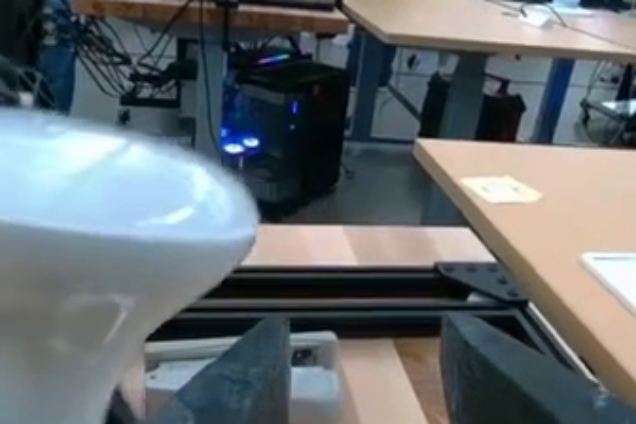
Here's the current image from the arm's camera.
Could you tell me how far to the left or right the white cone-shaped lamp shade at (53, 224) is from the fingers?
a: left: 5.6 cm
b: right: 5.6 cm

a

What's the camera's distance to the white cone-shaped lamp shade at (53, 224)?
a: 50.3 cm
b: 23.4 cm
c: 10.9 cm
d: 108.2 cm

c

